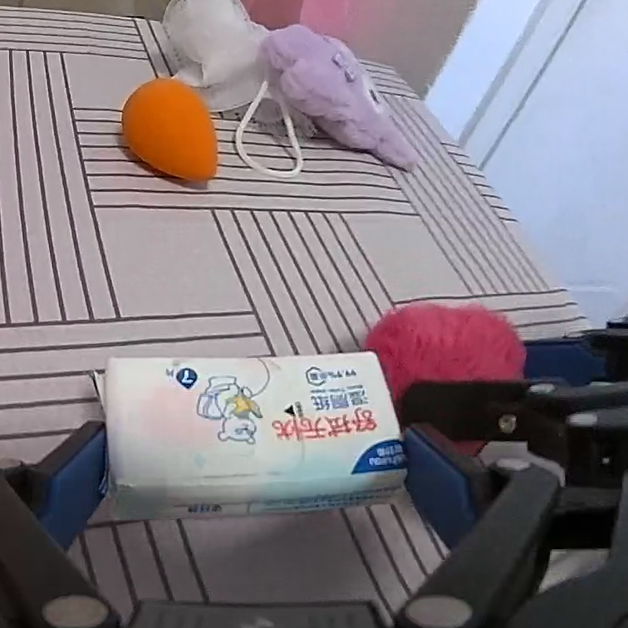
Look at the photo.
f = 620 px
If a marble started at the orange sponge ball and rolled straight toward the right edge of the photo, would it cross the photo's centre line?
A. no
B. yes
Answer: B.
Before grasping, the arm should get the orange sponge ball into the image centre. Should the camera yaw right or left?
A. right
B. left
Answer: B.
